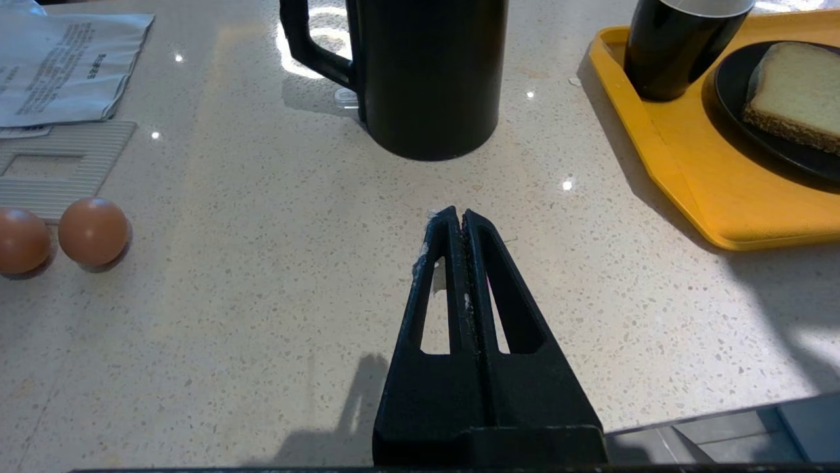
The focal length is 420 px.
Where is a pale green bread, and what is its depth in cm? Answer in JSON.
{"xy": [791, 109], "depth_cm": 38.6}
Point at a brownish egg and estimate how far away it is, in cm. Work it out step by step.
Position in the image: (92, 224)
Opposite edges: (93, 197), (93, 266)
Apparent size = 266 - 197 = 69 px
Real size: about 5.4 cm
Depth = focal length * real size / apparent size = 420 * 5.4 / 69 = 32.9 cm
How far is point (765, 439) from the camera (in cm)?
101.7
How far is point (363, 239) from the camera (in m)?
0.344
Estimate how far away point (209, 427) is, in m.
0.271
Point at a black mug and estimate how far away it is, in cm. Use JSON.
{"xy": [421, 74], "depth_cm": 31.8}
